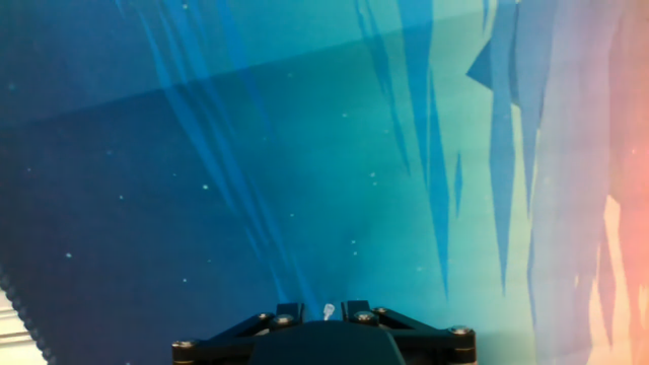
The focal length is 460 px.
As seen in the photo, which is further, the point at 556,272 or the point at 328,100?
the point at 556,272

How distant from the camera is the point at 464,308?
286mm

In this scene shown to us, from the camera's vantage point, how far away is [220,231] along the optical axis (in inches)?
10.56

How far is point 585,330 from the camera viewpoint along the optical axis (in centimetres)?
29.2

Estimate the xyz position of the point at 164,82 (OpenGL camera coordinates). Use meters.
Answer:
(-0.085, 0.055, -0.238)

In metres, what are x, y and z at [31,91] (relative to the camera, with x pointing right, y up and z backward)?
(-0.155, 0.051, -0.240)

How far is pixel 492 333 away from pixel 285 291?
0.134m

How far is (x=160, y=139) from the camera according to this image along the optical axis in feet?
0.815

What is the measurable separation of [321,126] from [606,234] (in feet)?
0.581

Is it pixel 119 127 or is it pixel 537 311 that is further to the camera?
pixel 537 311

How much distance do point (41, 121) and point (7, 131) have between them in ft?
0.068

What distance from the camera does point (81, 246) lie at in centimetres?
27.3

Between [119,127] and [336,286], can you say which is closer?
[119,127]

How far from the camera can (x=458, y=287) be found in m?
0.281

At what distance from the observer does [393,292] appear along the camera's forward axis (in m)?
0.283

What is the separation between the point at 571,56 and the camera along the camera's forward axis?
9.10 inches

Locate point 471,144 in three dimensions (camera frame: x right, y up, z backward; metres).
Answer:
(0.077, 0.024, -0.248)

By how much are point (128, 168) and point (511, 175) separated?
0.212 meters

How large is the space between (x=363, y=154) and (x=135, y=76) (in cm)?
12.6

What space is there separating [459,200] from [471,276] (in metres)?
0.051

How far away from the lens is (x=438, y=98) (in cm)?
23.9
